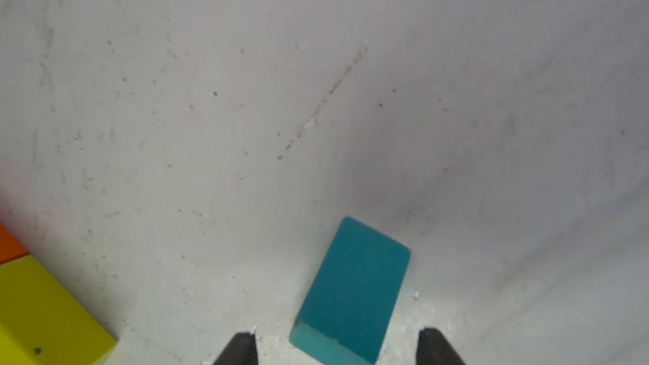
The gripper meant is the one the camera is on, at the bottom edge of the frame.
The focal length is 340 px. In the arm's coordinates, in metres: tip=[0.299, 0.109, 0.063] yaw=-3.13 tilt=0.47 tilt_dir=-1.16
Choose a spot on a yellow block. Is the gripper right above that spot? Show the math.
Yellow block: pixel (14, 328)
Going straight down, the gripper lands at: (346, 317)
Offset right in the picture ≈ -0.136 m
Offset up in the picture ≈ -0.016 m
Picture right, in the arm's axes = (cos(yaw), sin(yaw)) = (cos(-3.13), sin(-3.13)) = (-1.000, -0.012)
Picture up, in the arm's axes = (-sin(yaw), cos(yaw)) = (0.012, -1.000)
Move = offset right × picture right + offset up × picture up = -0.136 × (-1.000, -0.012) + (-0.016) × (0.012, -1.000) = (0.136, 0.018) m
Goal = tip + move = (0.299, 0.109) + (0.136, 0.018) = (0.435, 0.127) m
Distance to move = √(0.136² + 0.018²) = 0.137 m
Lined up (within 0.02 m)? 0.137 ≥ 0.02, so no
